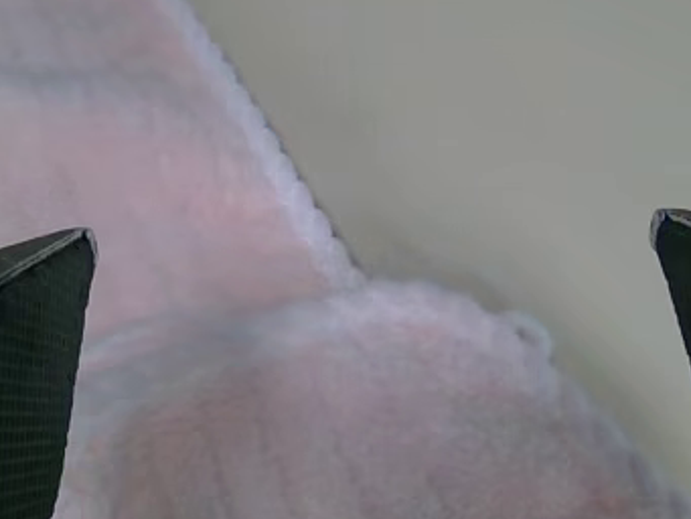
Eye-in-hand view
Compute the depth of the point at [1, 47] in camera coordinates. 23.8 cm
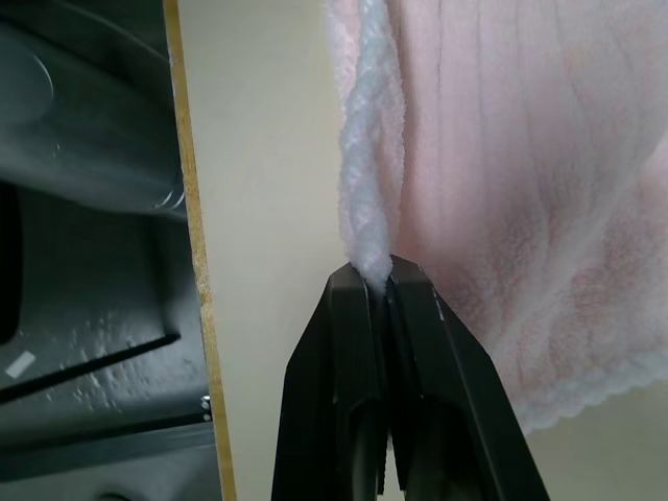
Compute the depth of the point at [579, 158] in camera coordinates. 11.4 cm
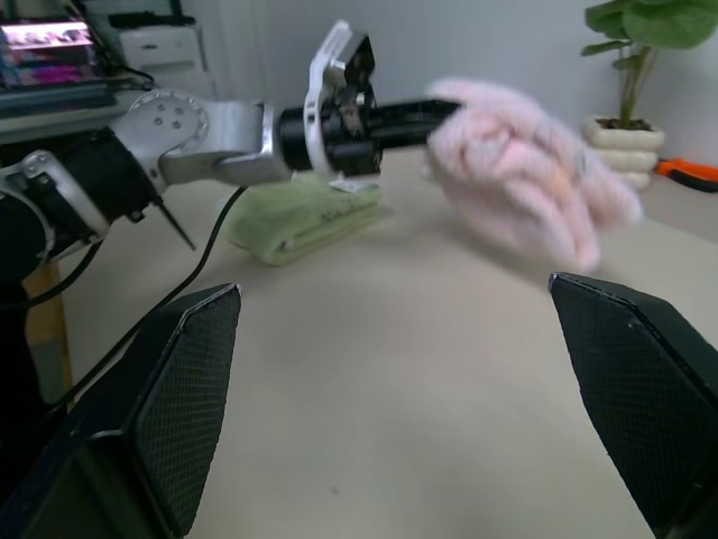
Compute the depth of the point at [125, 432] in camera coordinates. 5.5 cm
